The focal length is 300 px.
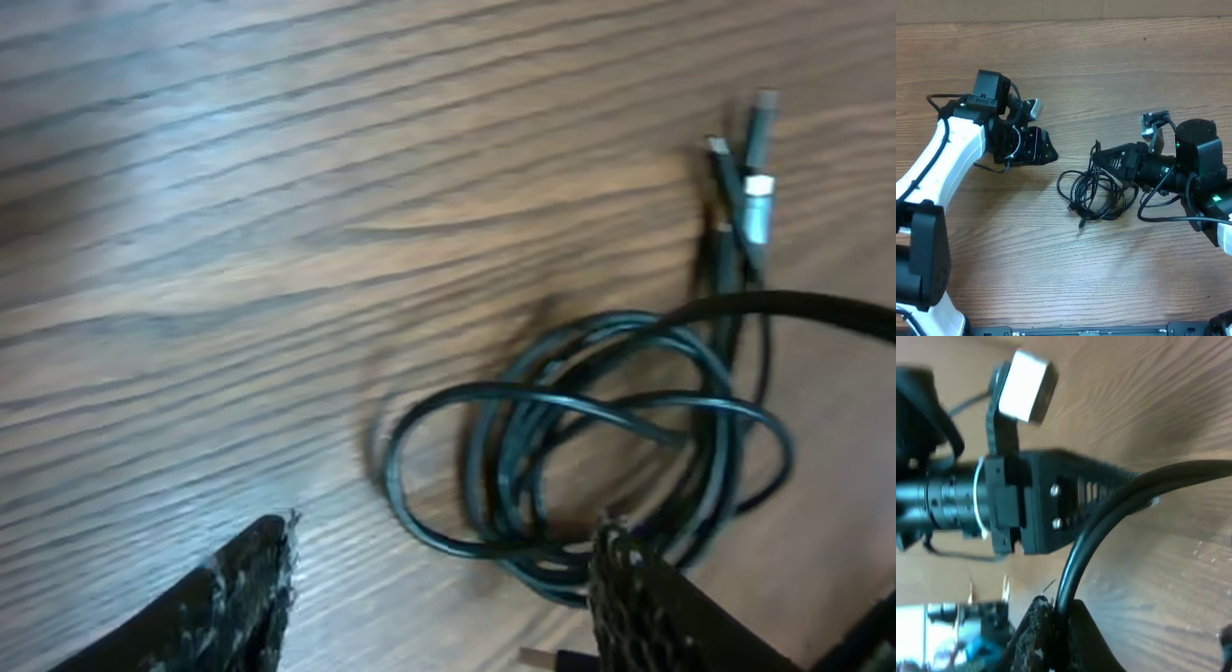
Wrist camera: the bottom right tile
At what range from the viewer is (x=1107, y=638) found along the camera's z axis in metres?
0.410

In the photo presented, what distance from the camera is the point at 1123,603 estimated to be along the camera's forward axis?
1.245ft

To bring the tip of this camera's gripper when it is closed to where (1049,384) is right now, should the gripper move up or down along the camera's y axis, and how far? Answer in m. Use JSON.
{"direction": "up", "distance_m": 0.118}

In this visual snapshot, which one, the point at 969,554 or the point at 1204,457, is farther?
the point at 969,554

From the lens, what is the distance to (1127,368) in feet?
1.273

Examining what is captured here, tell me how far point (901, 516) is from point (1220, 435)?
26.8 cm

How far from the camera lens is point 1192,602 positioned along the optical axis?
0.283 meters

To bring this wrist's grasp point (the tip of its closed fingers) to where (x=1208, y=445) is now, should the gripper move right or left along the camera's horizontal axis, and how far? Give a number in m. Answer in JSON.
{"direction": "right", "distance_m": 0.130}

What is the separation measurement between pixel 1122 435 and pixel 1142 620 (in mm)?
227

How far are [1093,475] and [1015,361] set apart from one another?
9.0 centimetres

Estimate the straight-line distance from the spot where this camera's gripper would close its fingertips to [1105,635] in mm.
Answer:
356

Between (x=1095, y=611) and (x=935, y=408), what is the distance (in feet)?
1.136

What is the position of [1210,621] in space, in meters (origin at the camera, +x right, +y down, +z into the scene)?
(0.130, 0.103, 0.264)

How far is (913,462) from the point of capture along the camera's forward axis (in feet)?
0.753

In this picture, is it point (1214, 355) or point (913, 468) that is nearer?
point (913, 468)

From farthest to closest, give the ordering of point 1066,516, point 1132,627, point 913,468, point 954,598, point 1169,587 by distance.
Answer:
point 954,598
point 1132,627
point 1169,587
point 913,468
point 1066,516

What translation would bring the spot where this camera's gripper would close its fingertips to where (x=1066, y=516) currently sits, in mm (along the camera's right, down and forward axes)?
(1, -26, 100)

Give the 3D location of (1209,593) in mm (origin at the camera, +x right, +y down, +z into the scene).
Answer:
(129, 79, 267)

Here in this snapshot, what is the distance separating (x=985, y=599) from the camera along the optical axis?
84.7 centimetres

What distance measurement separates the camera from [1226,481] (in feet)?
0.830

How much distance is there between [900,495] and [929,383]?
0.082m

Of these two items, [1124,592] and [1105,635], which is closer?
[1124,592]

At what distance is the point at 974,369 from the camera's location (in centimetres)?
86.2

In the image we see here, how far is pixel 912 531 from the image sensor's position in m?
0.235

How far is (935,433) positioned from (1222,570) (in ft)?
0.838

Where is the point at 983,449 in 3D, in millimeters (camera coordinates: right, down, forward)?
(-237, -161, 895)

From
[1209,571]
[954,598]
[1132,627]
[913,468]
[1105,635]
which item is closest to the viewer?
[913,468]
